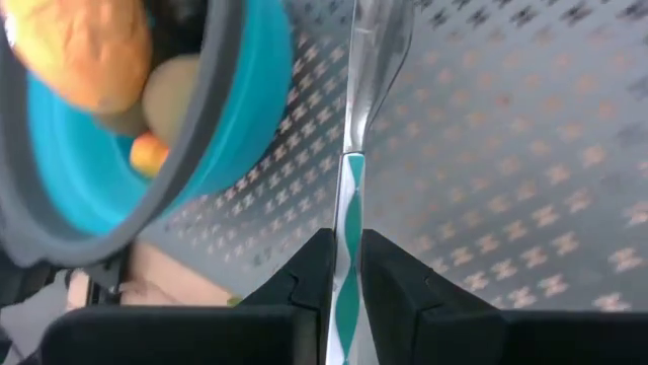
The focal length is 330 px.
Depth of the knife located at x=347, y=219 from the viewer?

110 millimetres

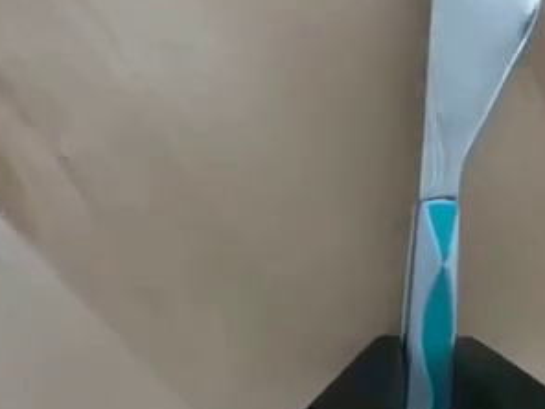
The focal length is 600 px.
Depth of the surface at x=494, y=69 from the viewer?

95 millimetres

